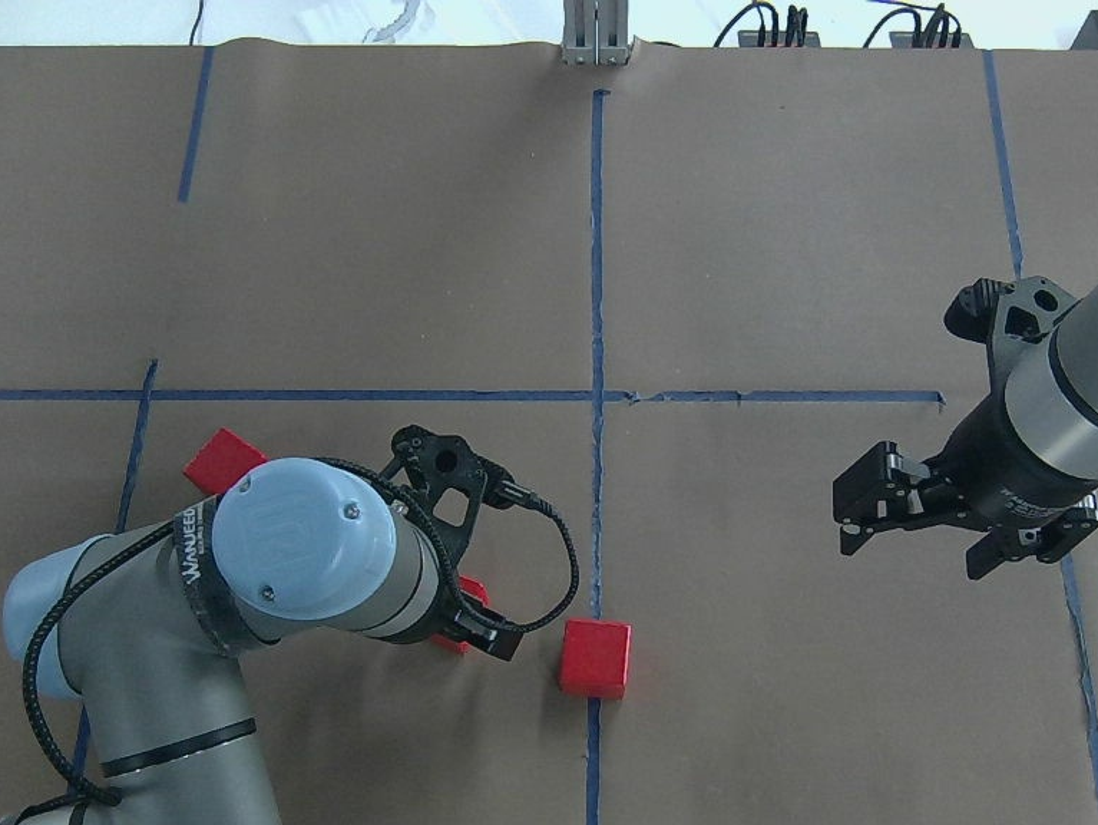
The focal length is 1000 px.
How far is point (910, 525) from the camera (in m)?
0.606
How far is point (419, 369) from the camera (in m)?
0.904
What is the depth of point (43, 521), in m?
0.853
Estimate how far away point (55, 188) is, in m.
0.973
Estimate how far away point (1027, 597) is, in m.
0.833
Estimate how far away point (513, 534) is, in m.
0.852
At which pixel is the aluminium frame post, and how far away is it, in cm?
(592, 32), 99.3 cm
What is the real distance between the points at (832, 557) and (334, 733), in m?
0.431
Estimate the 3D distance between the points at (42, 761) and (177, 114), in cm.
63.0
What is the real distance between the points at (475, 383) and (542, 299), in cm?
10.6
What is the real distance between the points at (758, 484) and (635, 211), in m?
0.304
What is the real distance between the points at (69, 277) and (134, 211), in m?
0.089
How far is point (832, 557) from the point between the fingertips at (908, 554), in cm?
17.5
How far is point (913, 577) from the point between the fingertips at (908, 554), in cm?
17.6
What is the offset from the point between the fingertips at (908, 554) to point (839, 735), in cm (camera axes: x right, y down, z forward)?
-2.0, 14.7, 11.8
